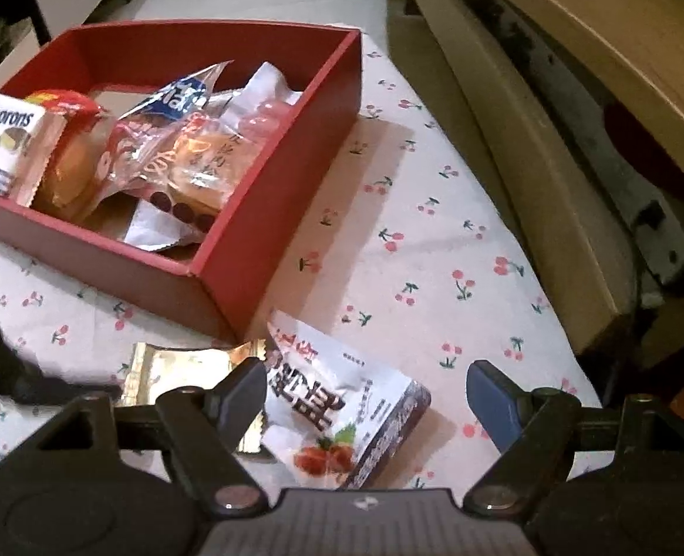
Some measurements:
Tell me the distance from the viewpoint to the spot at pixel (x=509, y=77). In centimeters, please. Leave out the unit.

25.4

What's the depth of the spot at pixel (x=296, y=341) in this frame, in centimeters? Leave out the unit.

19.2

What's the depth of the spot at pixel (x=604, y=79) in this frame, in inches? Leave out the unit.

5.8

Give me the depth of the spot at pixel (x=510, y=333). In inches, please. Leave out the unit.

8.2

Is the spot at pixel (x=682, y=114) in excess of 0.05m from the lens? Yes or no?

yes

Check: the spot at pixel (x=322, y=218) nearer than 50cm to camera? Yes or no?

yes

